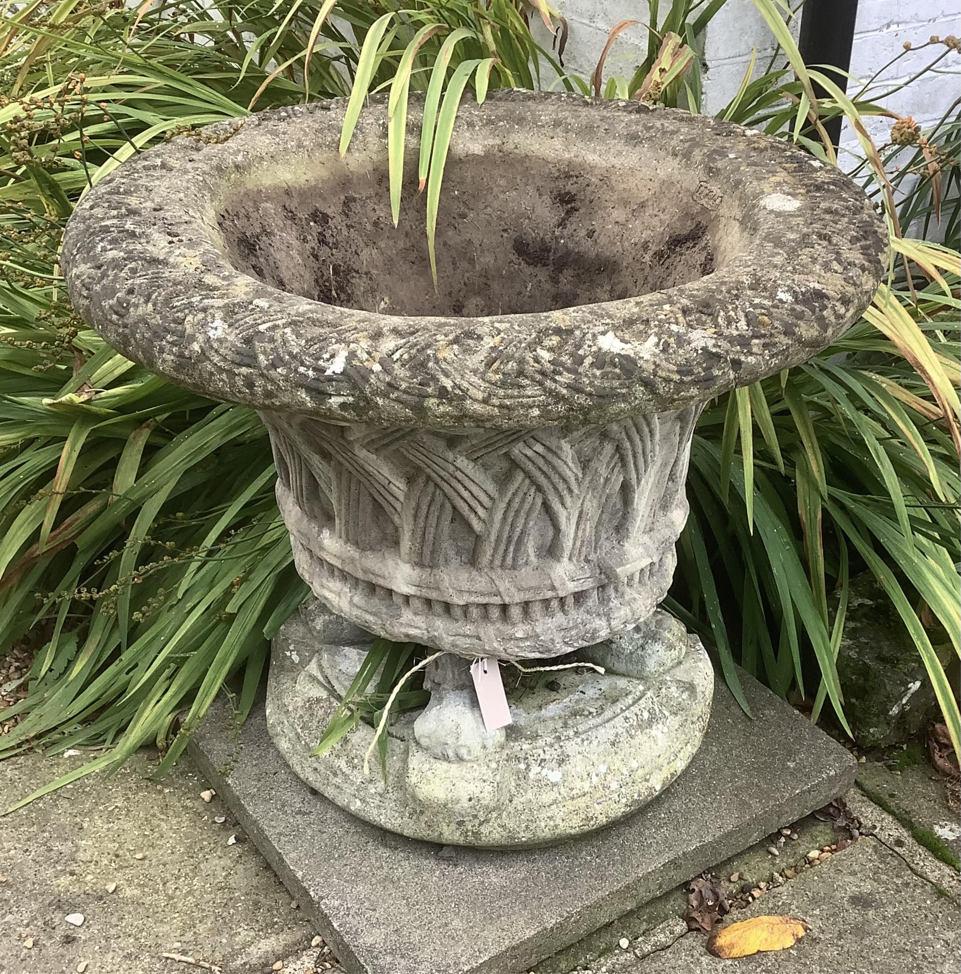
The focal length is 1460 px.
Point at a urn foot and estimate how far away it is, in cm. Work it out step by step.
Location: (509, 767)
Endpoints: (271, 736), (700, 736)
Apparent span = 700 - 271 = 429 px
Actual span: about 37.6 cm
Distance from the camera = focal length * actual span / apparent span = 1460 * 37.6 / 429 = 128.0 cm
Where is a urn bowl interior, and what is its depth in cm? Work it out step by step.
Location: (479, 235)
Endpoints: (221, 239), (740, 235)
Apparent span = sqrt((740 - 221)^2 + (239 - 235)^2) = 519 px
Actual span: about 46.7 cm
Distance from the camera = focal length * actual span / apparent span = 1460 * 46.7 / 519 = 131.4 cm
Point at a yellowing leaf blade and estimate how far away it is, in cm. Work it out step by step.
Location: (756, 936)
Endpoints: (707, 947), (807, 926)
Apparent span = sqrt((807 - 707)^2 + (947 - 926)^2) = 102 px
Actual span: about 8.8 cm
Distance from the camera = focal length * actual span / apparent span = 1460 * 8.8 / 102 = 126.0 cm
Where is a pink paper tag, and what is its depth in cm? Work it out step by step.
Location: (490, 693)
Endpoints: (481, 656), (498, 727)
Apparent span = sqrt((498 - 481)^2 + (727 - 656)^2) = 73 px
Actual span: about 6.2 cm
Distance from the camera = focal length * actual span / apparent span = 1460 * 6.2 / 73 = 124.0 cm
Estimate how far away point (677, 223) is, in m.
1.232
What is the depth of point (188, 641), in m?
1.452
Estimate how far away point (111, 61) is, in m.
1.636
